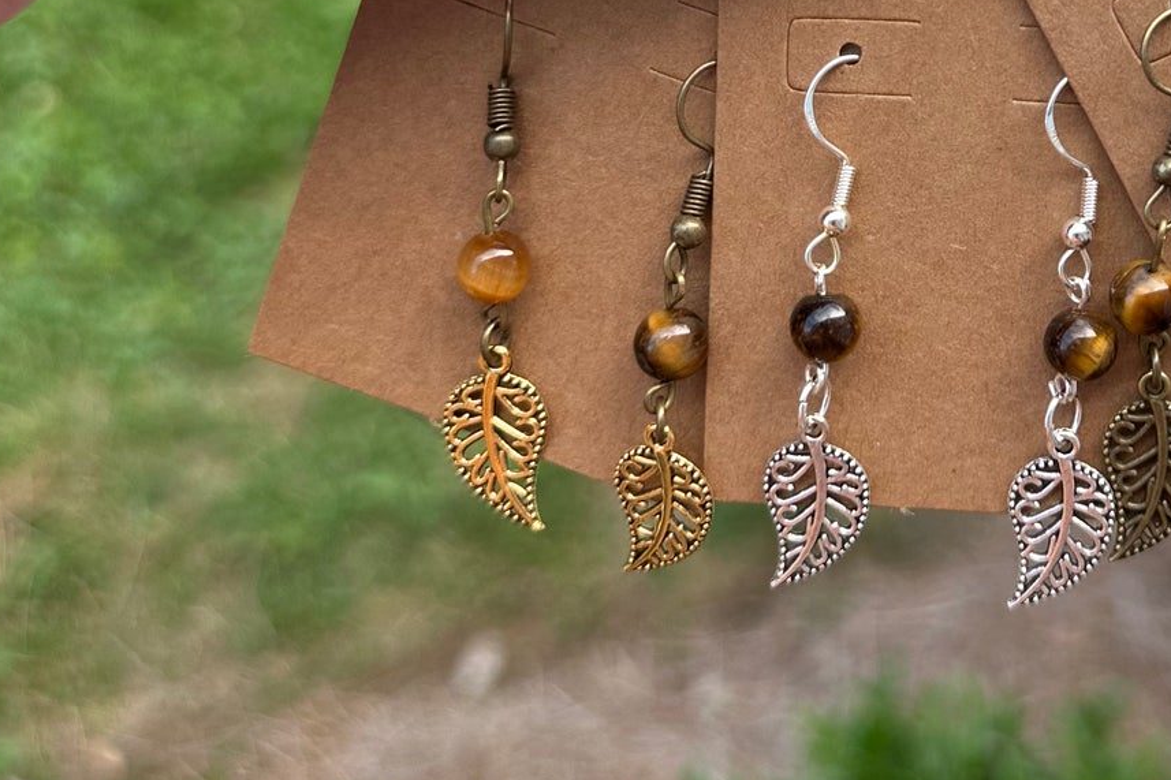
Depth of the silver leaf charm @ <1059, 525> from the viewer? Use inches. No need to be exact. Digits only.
10
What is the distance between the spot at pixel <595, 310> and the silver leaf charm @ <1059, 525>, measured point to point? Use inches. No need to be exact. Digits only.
2
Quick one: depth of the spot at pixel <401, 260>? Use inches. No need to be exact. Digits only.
11
